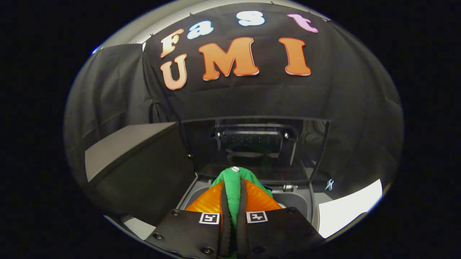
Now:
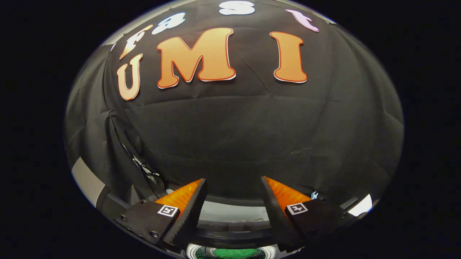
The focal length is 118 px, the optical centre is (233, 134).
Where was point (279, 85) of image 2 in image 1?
[290, 77]
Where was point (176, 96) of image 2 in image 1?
[216, 86]
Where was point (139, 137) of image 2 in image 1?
[179, 121]
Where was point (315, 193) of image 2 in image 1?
[331, 181]
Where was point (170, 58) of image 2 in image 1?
[211, 59]
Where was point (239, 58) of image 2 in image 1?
[259, 59]
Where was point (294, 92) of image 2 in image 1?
[301, 82]
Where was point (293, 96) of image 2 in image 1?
[301, 85]
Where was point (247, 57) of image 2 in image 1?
[266, 58]
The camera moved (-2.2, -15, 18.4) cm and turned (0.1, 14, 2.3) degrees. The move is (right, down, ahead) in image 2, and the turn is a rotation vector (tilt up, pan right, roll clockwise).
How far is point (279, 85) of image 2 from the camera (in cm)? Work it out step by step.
In image 1: (290, 77)
Lens distortion: too large to triangulate
Estimated depth ≈ 42.1 cm
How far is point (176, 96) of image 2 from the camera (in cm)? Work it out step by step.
In image 1: (216, 86)
Lens distortion: too large to triangulate
Estimated depth ≈ 47.7 cm
